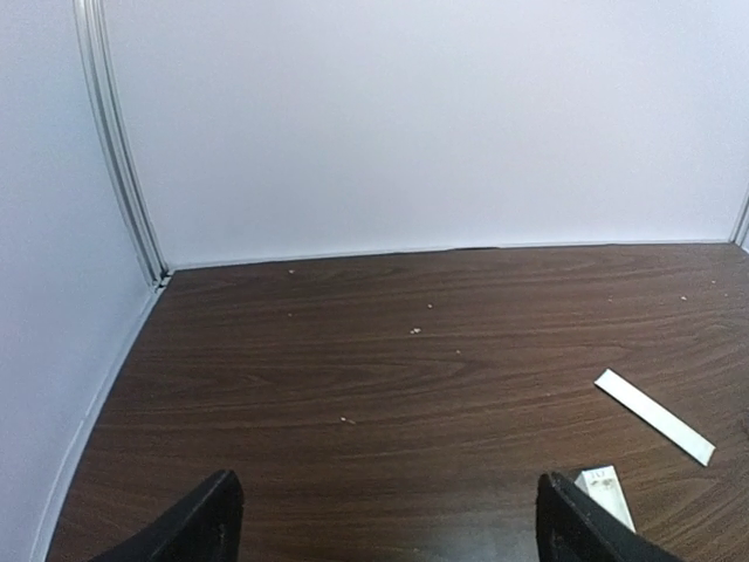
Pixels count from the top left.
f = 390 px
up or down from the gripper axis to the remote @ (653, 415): down
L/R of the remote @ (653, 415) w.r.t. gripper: right
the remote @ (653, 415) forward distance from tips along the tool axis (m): 0.183
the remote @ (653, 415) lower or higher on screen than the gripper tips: higher
